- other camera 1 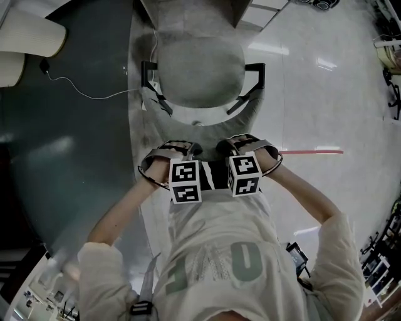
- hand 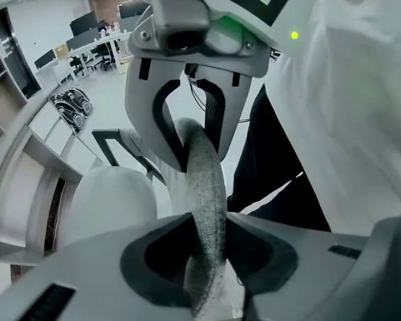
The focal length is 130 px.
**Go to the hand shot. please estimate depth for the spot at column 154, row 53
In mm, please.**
63 mm

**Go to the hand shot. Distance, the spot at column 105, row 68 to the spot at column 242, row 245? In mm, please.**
3811 mm

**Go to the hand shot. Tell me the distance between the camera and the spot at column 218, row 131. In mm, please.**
112 mm

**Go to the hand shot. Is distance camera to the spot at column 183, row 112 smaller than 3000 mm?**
Yes

